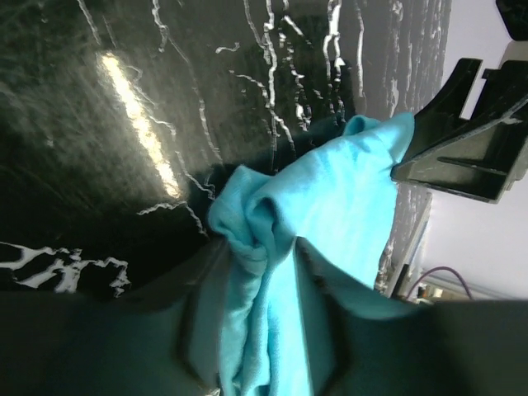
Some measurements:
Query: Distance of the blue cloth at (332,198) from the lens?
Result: 18.2 cm
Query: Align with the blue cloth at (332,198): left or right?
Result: Right
